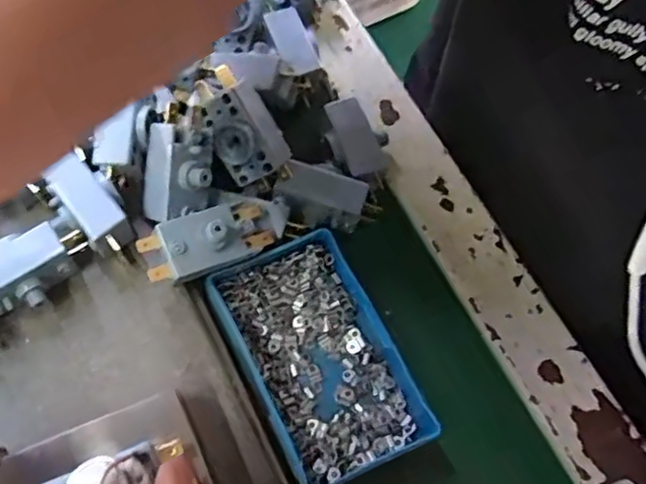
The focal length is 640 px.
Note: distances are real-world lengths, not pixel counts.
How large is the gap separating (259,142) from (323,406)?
0.441ft

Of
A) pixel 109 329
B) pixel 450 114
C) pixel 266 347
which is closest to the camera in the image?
pixel 109 329

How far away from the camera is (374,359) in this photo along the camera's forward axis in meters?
0.33

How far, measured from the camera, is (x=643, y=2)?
24.9 centimetres

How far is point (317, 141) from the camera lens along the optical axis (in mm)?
374

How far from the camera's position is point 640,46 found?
0.856ft

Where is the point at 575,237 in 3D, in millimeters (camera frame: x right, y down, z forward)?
(125, -1, 358)

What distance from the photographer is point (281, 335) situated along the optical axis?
32.6cm

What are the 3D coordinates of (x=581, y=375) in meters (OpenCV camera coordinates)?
(0.123, 0.067, 0.343)

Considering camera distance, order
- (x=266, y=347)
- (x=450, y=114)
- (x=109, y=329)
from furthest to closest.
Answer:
(x=450, y=114)
(x=266, y=347)
(x=109, y=329)

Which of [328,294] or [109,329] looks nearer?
[109,329]

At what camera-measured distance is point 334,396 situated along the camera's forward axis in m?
0.32

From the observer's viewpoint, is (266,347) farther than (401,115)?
No

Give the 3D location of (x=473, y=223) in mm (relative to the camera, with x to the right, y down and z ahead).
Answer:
(77, -9, 367)

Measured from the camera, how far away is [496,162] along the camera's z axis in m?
0.36

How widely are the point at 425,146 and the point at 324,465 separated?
0.616 ft

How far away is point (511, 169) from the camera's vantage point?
36.1 cm

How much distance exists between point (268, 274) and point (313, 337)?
40 millimetres

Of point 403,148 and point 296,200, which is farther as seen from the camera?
point 403,148

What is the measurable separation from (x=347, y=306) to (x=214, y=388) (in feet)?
0.27

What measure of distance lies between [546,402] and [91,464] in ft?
0.73

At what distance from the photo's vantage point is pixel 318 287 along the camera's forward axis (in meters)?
0.34

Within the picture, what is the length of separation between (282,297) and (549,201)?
0.479 ft
